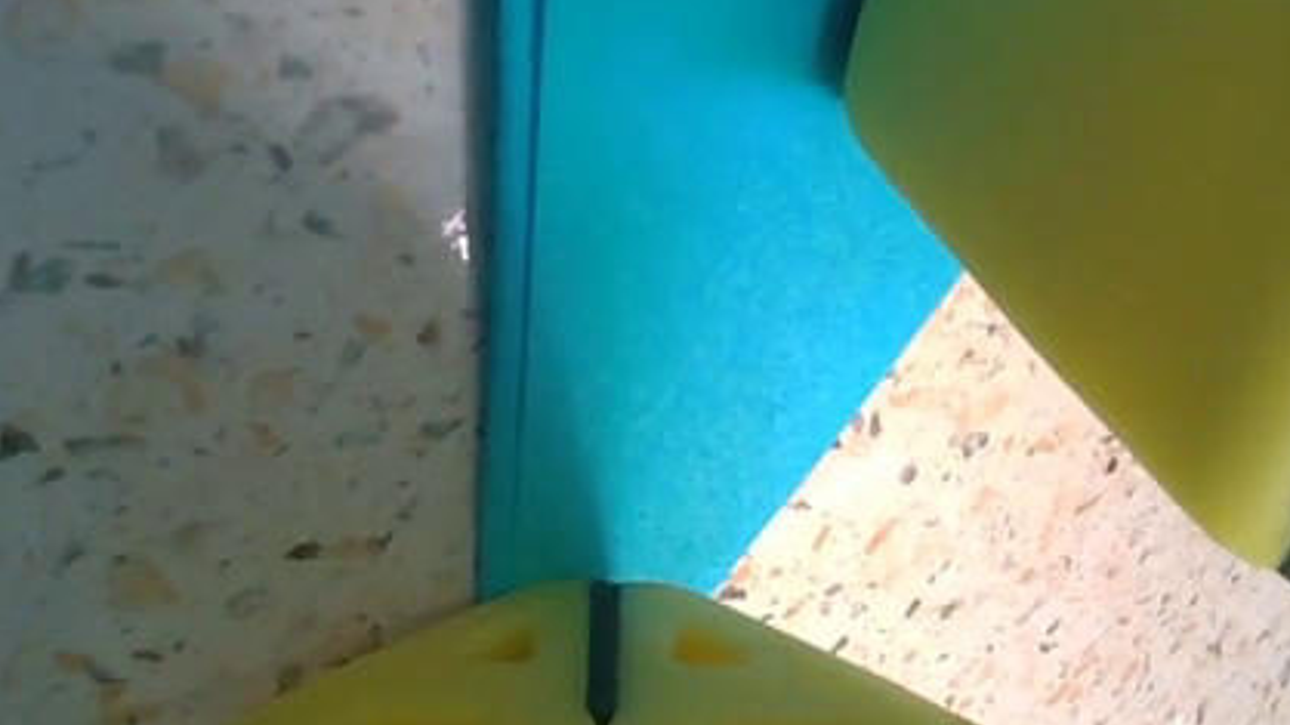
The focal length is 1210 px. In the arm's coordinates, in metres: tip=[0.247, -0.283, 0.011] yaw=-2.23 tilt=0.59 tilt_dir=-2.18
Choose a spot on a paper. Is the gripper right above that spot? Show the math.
Paper: pixel (683, 87)
Spot straight below the gripper: (590, 631)
Error right in the picture ≈ 0.006 m
Error up in the picture ≈ 0.044 m
Picture right, in the arm's axes = (cos(yaw), sin(yaw)) = (cos(-2.23), sin(-2.23)) = (-0.612, -0.790)
Picture up, in the arm's axes = (-sin(yaw), cos(yaw)) = (0.790, -0.612)
Move = error right * picture right + error up * picture up = 0.006 * (-0.612, -0.790) + 0.044 * (0.790, -0.612) = (0.031, -0.032) m
New position = tip + move = (0.247, -0.283) + (0.031, -0.032) = (0.278, -0.315) m
Distance to move = sqrt(0.031^2 + (-0.032)^2) = 0.045 m
Lined up (within 0.02 m)? 0.045 >= 0.02, so no
